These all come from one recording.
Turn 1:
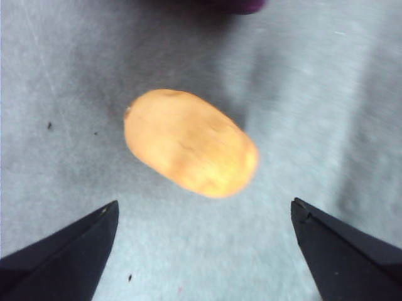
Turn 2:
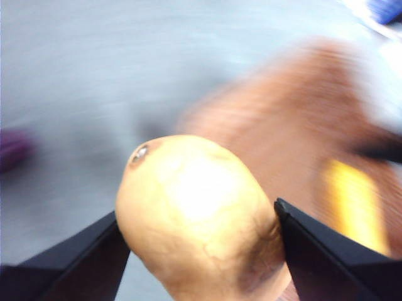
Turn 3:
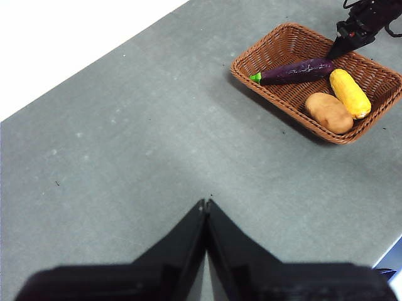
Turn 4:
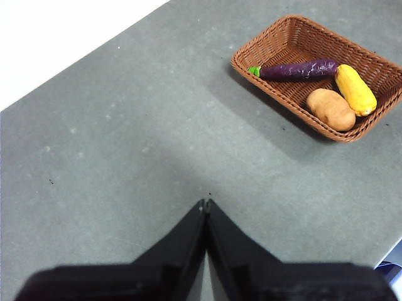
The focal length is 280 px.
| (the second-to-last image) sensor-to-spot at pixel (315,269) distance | 5.5 cm. |
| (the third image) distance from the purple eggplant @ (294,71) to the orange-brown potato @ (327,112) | 12.3 cm. |
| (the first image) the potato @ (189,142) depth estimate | 16.8 cm. |
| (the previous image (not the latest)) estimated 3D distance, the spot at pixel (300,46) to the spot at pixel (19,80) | 66.4 cm. |
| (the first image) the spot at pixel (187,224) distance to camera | 23.1 cm. |
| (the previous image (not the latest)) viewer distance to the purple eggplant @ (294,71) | 56.9 cm. |
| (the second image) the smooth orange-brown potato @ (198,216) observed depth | 9.1 cm. |
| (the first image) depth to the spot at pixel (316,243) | 10.9 cm. |
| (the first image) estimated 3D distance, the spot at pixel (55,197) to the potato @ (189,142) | 10.5 cm. |
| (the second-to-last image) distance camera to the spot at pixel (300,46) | 64.0 cm. |
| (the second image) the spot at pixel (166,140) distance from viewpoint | 11.0 cm. |
